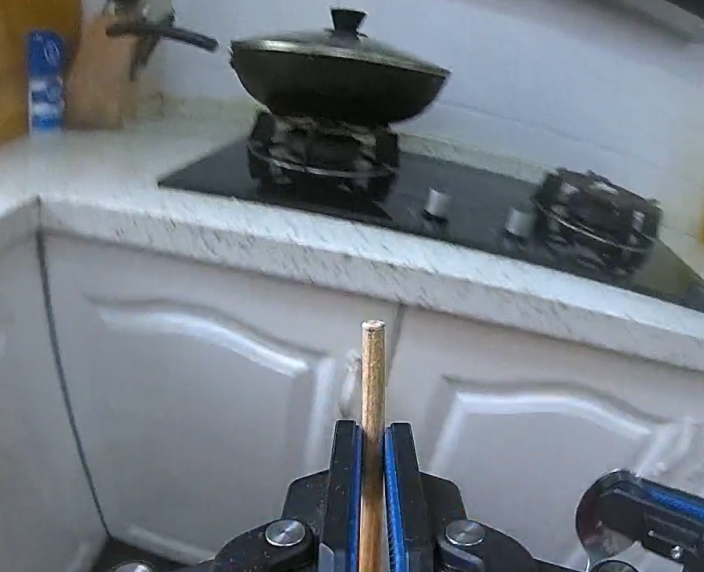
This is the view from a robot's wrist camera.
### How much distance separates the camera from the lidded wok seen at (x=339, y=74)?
About 22.2in.

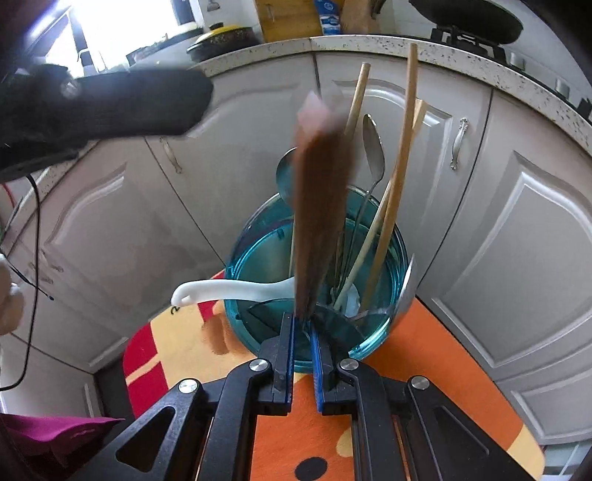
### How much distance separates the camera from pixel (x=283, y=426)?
About 7.4in.

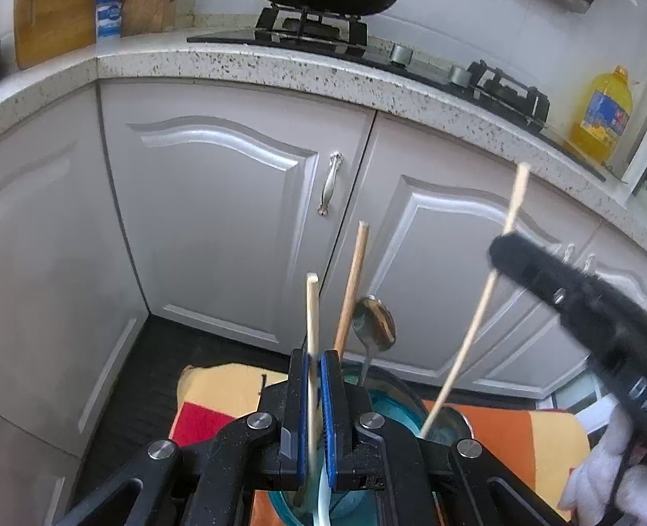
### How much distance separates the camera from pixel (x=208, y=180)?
About 18.9in.

